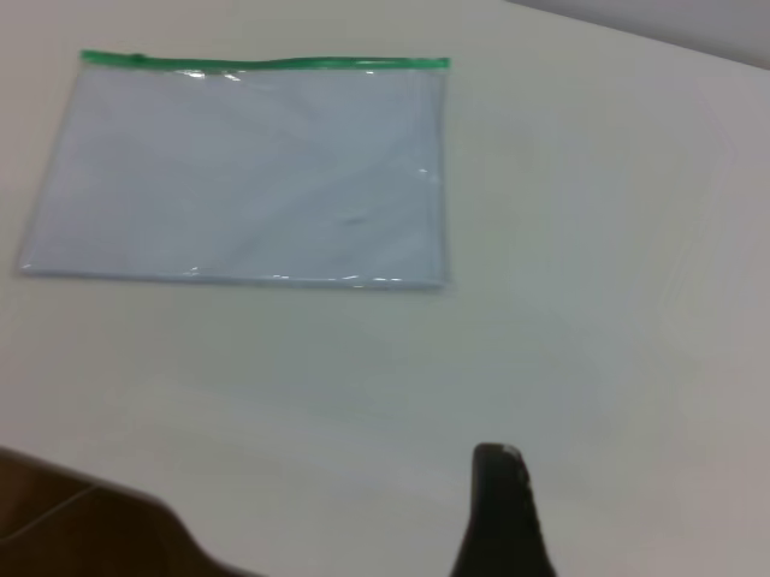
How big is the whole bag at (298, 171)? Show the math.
Actual span ≈ 31.2 cm
Opposite edges: (49, 166), (441, 174)
Apparent span = √((441 - 49)² + (174 - 166)²) = 392 px
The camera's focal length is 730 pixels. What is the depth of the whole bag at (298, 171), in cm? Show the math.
Distance from the camera = focal length × actual span / apparent span = 730 × 31.2 / 392 = 58.1 cm
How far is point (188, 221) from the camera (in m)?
0.565
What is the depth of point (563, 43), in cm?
70.0
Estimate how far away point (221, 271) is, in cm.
54.5
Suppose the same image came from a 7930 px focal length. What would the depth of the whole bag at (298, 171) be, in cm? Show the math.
Distance from the camera = focal length × actual span / apparent span = 7930 × 31.2 / 392 = 631.2 cm
